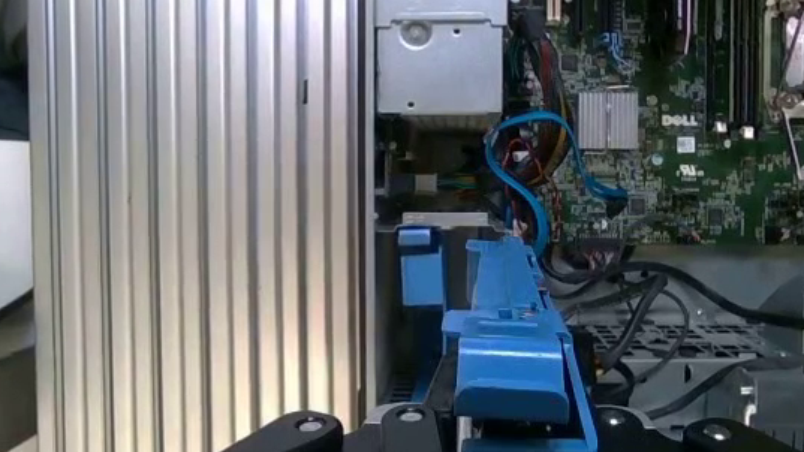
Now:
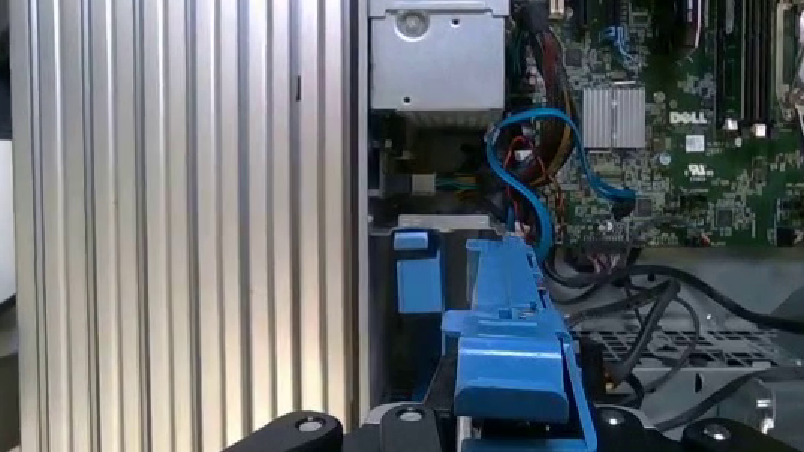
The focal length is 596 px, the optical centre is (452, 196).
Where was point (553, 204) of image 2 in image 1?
[549, 203]
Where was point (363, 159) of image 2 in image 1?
[369, 160]
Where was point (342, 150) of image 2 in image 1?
[347, 151]
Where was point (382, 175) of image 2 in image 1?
[387, 176]
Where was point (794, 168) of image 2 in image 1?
[781, 168]
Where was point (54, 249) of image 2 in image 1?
[70, 246]
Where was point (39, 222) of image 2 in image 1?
[56, 220]
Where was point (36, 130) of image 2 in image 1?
[53, 132]
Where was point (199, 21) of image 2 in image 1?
[210, 27]
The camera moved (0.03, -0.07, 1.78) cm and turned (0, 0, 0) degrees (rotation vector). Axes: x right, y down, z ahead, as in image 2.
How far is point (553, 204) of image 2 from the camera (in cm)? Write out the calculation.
In image 1: (549, 203)
Lens distortion: small
With the camera's turn undone = (549, 203) rotated by (0, 0, 0) degrees = (549, 203)
Disparity in x = 549 - 553 = -4 px, too small to triangulate
Depth ~ 42.2 cm
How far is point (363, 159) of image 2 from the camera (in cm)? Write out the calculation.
In image 1: (369, 160)
Lens distortion: small
With the camera's turn undone = (369, 160) rotated by (0, 0, 0) degrees = (369, 160)
Disparity in x = 369 - 363 = 6 px, too small to triangulate
Depth ~ 27.7 cm
